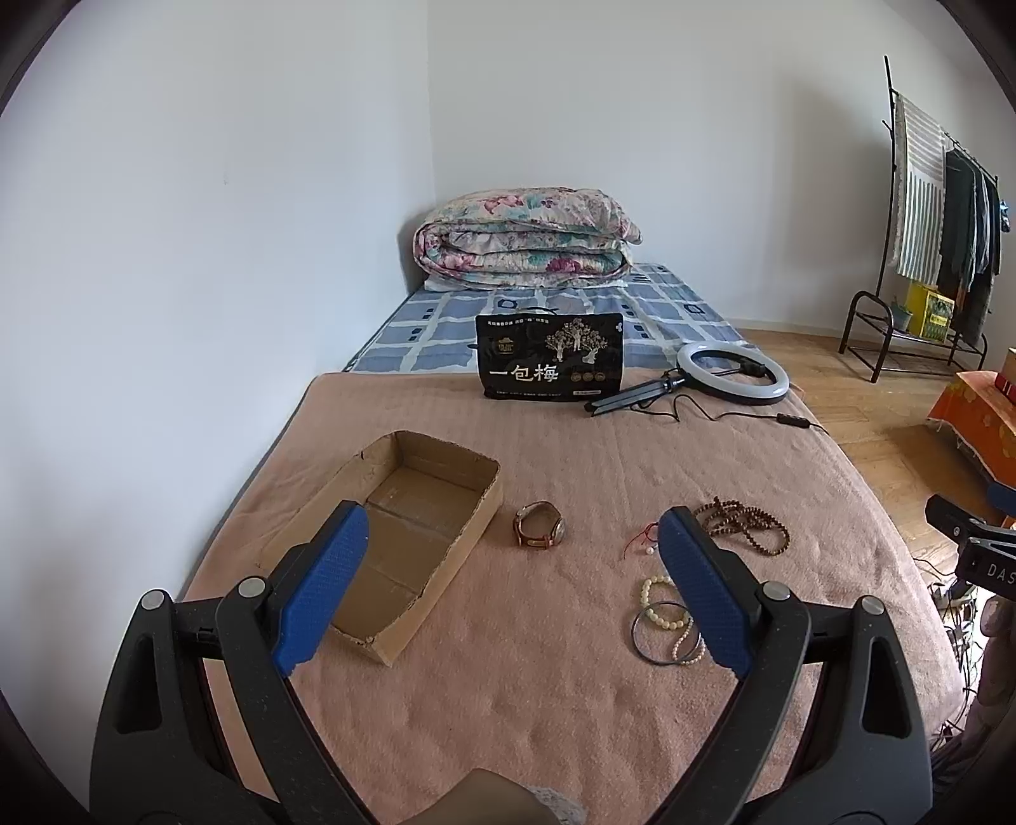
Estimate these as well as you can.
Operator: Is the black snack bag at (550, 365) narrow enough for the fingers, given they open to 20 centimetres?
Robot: Yes
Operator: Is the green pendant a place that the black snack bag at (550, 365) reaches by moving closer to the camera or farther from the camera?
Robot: Closer
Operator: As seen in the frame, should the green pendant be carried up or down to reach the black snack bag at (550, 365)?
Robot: Up
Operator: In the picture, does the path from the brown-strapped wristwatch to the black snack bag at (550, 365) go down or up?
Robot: Up
